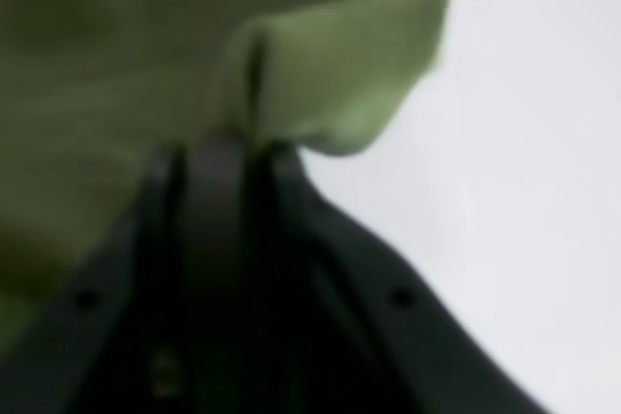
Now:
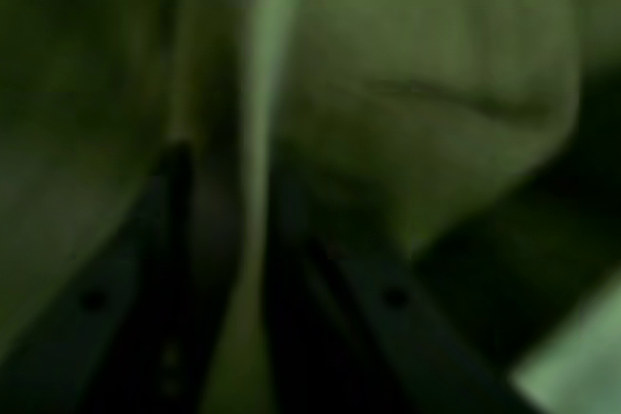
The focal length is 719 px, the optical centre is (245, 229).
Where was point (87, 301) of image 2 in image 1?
on the gripper
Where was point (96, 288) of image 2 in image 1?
on the gripper
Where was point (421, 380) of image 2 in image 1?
on the gripper
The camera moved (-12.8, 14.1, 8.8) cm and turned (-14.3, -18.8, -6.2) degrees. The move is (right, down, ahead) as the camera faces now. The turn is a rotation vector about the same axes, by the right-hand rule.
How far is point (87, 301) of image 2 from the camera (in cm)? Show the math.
In image 1: it moves with the camera, so can't triangulate
Depth ≈ 8.4 cm
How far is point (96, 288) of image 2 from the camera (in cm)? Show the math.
In image 1: it moves with the camera, so can't triangulate
Depth ≈ 8.5 cm
